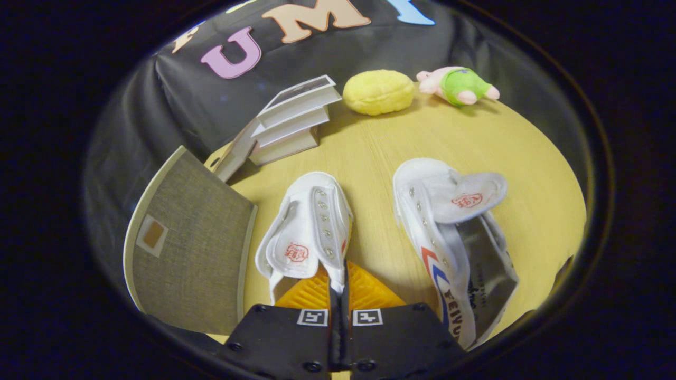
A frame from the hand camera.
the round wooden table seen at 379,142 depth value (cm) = 28.7
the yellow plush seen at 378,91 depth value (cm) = 28.3
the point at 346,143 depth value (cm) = 31.6
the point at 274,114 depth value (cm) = 28.9
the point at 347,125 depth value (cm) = 36.3
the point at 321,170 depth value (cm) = 28.6
